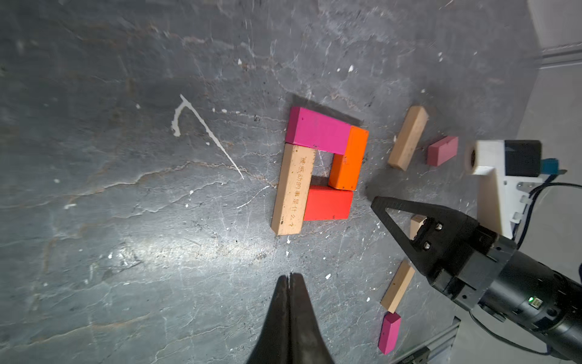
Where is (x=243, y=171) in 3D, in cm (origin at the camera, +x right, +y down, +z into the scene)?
(-3.8, -0.2, 16.5)

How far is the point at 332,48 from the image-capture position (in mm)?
184

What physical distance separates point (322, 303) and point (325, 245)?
7.7cm

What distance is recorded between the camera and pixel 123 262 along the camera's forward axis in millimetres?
135

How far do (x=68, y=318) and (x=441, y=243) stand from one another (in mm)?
296

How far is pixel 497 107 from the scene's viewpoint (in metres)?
0.421

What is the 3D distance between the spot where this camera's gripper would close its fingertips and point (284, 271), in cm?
12.2

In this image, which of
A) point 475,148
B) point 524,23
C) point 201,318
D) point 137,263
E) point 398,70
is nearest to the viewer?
point 137,263

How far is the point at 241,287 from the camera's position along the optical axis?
186 millimetres

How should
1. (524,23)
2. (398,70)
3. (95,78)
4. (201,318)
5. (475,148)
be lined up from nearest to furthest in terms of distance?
1. (95,78)
2. (201,318)
3. (475,148)
4. (398,70)
5. (524,23)

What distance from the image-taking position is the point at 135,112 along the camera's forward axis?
0.400 ft

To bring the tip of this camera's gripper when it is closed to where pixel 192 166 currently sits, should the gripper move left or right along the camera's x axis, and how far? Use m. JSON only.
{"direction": "left", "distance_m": 0.070}

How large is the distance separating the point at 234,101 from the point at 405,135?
0.697ft

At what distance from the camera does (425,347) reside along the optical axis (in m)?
0.490

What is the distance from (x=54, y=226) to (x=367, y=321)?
37.8 cm

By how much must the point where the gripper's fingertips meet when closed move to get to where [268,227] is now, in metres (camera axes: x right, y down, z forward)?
(-0.021, -0.004, 0.093)

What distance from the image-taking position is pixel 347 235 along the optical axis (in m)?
0.250

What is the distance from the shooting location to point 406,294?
378 millimetres

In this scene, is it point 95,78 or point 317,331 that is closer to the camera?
point 317,331

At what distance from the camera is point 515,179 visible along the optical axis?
0.183 m

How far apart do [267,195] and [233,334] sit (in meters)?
0.129

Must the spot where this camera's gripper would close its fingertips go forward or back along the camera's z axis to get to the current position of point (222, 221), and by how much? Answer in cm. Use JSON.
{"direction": "forward", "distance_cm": 6.8}

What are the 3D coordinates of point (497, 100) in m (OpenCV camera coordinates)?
(0.424, -0.140, 0.414)

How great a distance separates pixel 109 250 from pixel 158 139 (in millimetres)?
73

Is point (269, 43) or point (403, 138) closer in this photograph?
point (269, 43)

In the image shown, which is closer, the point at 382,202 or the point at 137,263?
the point at 137,263

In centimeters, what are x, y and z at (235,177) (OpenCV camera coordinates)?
(-4.4, 0.3, 16.2)
